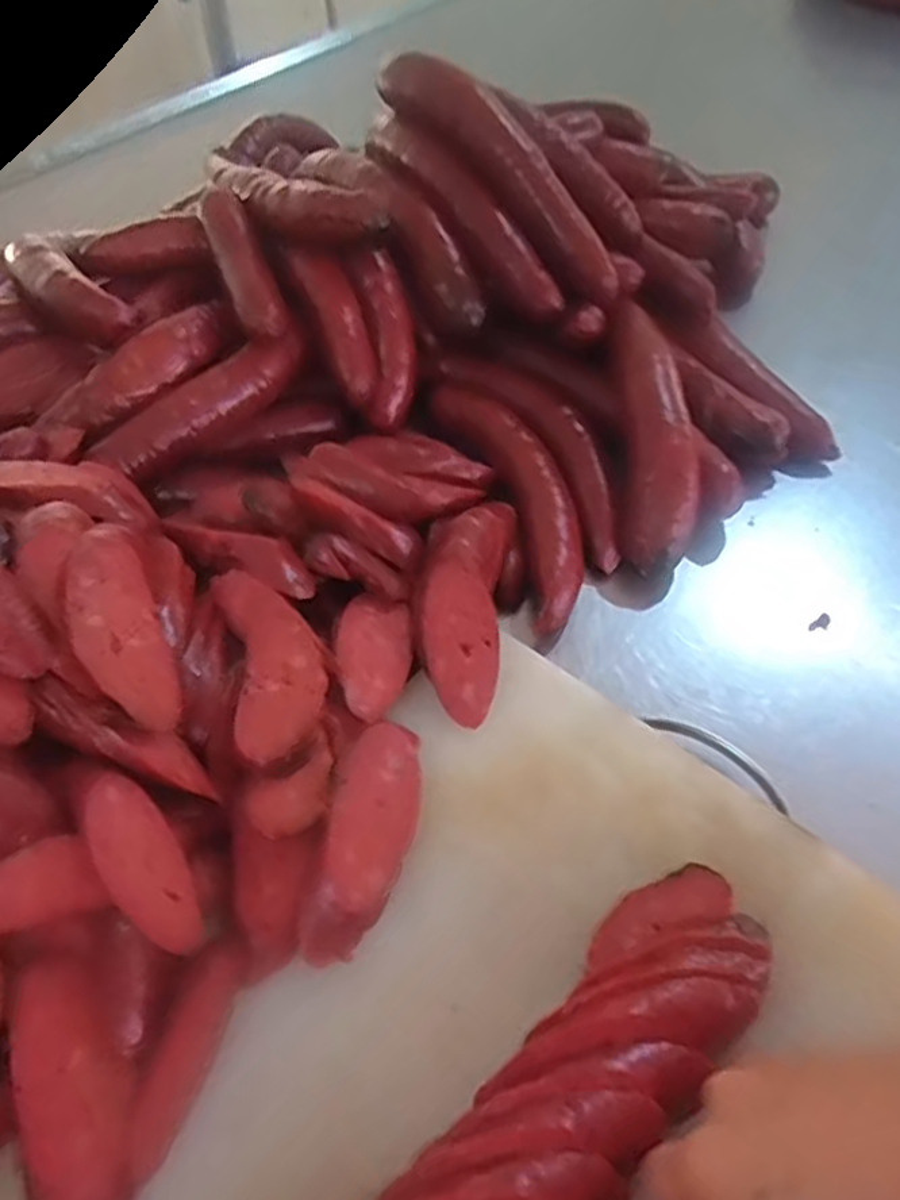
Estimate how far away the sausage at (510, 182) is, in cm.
60.5
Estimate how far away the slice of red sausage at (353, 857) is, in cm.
39.2
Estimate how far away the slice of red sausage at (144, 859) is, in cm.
35.1
